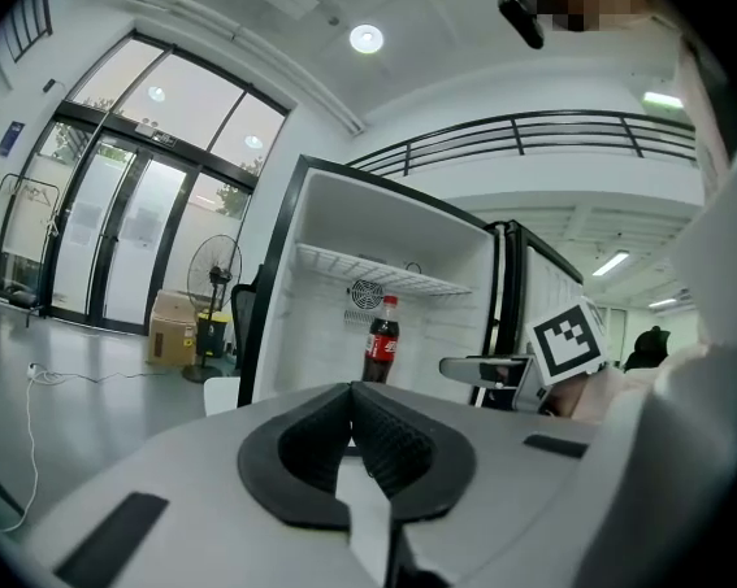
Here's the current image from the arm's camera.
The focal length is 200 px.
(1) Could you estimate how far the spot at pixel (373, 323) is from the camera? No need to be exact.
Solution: around 41 cm
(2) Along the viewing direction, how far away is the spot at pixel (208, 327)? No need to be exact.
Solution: around 187 cm
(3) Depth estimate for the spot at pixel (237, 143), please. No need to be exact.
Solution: around 225 cm
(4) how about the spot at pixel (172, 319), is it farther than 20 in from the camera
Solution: yes
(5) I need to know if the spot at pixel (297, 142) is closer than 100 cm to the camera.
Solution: no
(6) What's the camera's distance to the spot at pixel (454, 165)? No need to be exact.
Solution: around 211 cm
